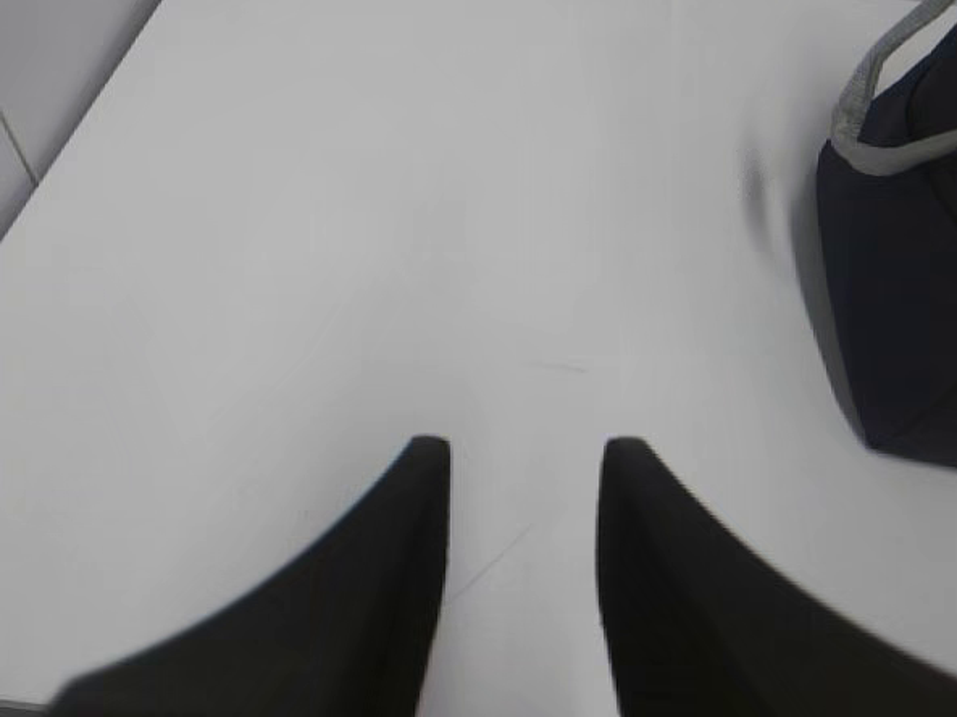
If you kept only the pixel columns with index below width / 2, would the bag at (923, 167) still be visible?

No

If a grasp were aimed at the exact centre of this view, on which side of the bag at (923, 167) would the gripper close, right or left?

Left

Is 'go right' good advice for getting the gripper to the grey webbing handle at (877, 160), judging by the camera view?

Yes

